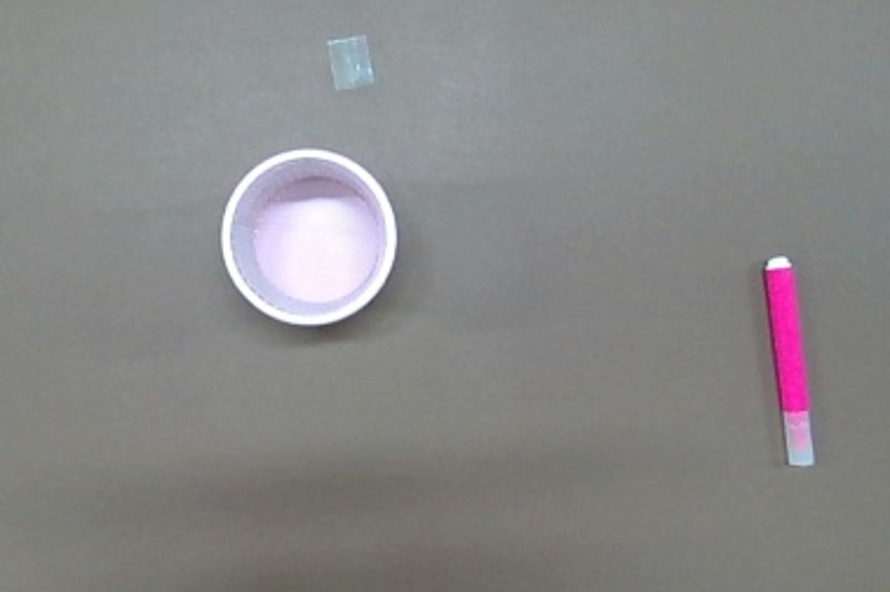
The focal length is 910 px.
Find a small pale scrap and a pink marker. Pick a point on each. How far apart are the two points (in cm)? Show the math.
Small pale scrap: pixel (346, 52), depth ≈ 55.0 cm
Pink marker: pixel (785, 311), depth ≈ 55.9 cm
Offset in the image plane ≈ 31.2 cm
Depth offset = 55.9 − 55.0 = 0.9 cm
Straight-line distance = √(offset in the image plane² + depth offset²) = √(31.2² + 0.9²) = 31.2 cm
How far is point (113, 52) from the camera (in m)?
0.552
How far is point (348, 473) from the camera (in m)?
0.582
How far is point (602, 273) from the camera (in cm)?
56.5
